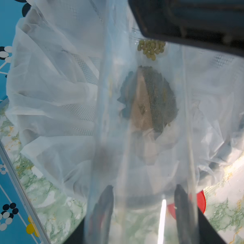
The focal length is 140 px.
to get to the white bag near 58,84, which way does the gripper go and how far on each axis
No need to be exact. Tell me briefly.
That's 11 cm to the left, 4 cm up and 11 cm forward.
